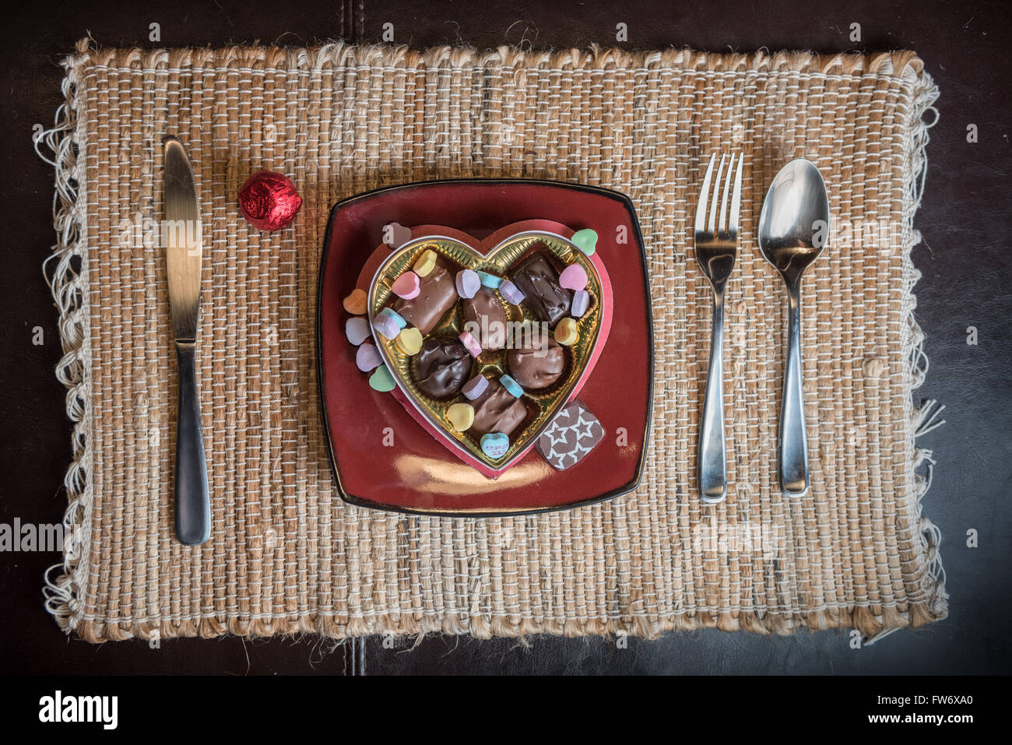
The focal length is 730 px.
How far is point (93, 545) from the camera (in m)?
0.418
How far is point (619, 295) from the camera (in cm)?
39.2
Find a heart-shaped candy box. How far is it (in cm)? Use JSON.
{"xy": [519, 315], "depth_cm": 38.5}
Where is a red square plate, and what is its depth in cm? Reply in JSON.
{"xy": [398, 441], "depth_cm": 39.2}
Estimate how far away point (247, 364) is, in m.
0.416
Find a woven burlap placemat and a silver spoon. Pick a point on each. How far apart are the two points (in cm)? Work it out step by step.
Woven burlap placemat: at (486, 135), depth ≈ 42.2 cm
Silver spoon: at (792, 258), depth ≈ 41.4 cm
Gap in the image plane ≈ 18.9 cm
Depth gap = 42.2 - 41.4 = 0.8 cm
Straight-line distance = sqrt(gap in the image plane^2 + depth gap^2) = sqrt(18.9^2 + 0.8^2) = 18.9 cm
